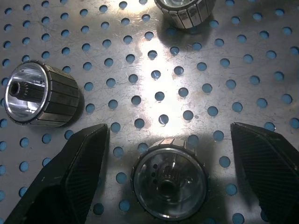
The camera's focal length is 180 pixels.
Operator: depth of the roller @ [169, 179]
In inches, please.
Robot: 3.2 inches.
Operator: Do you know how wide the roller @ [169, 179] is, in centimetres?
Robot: Looks like 3.3 centimetres.
